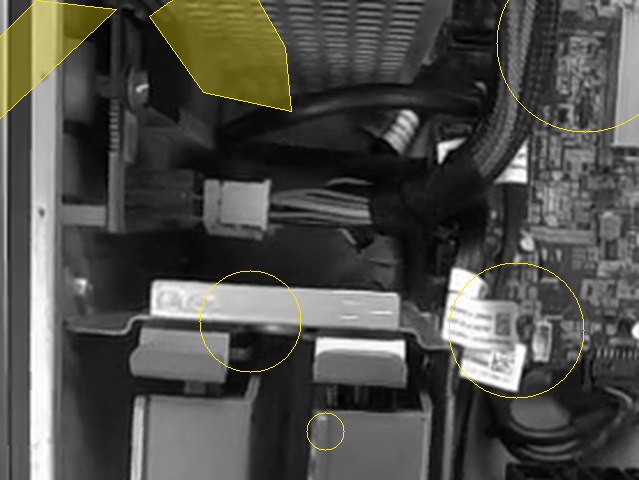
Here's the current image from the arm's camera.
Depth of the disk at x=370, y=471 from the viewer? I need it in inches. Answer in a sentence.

I'd say 6.4 inches.

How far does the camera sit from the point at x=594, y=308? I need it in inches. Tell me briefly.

Estimated at 11.8 inches.

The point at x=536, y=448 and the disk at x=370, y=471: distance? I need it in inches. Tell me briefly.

Straight line: 5.6 inches.

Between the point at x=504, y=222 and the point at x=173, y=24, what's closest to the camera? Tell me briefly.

Going with the point at x=173, y=24.

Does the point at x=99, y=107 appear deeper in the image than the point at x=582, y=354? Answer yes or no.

No.

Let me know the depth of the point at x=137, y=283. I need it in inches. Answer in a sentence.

It's roughly 7.5 inches from the lens.

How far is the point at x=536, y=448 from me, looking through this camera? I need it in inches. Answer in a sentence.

Its depth is about 11.4 inches.

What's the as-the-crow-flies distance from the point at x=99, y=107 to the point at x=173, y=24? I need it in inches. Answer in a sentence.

It's about 0.9 inches.

